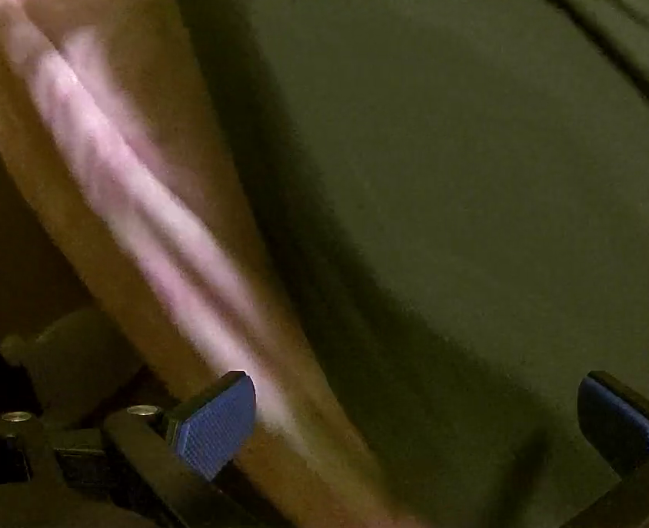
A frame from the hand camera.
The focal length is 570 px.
**Question:** Taking depth into account, what's the distance between the surface at (510, 249) and the surface at (480, 487)? Tell me briefly.
**Answer:** Measured in 3D, the distance from the surface at (510, 249) to the surface at (480, 487) is 99 mm.

**Question:** Estimate how far from the lens the surface at (571, 472) is. Tell me briefly.
**Answer:** The surface at (571, 472) is at a depth of 184 mm.

**Question:** Is the surface at (347, 197) in excess of 300 mm from the lens? Yes or no?
**Answer:** No.

**Question:** Please compute the straight-line distance between the surface at (347, 197) and the surface at (612, 292). Tell me briefly.
**Answer:** The distance from the surface at (347, 197) to the surface at (612, 292) is 119 mm.

